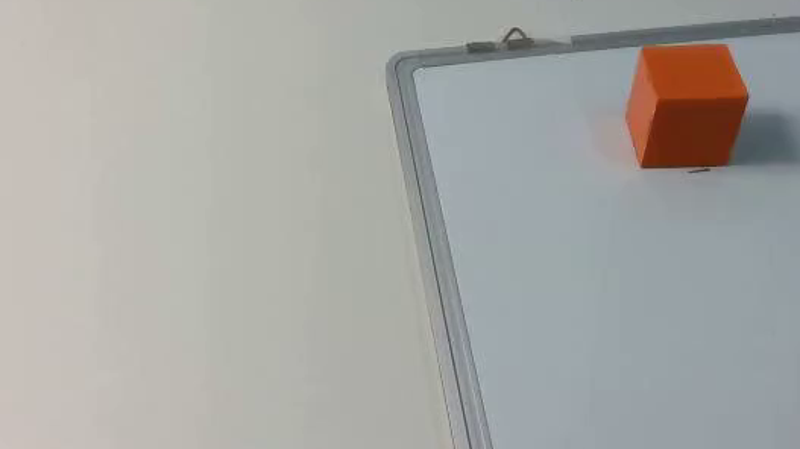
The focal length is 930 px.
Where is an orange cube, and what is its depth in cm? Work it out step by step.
Location: (688, 99)
Opposite edges: (687, 46), (687, 166)
Span in the image = 166 - 46 = 120 px
Real span ≈ 6.7 cm
Distance from the camera = focal length · real span / span in the image = 930 · 6.7 / 120 = 51.9 cm
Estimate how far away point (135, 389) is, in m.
0.458
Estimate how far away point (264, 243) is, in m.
0.520
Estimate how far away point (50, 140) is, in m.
0.582
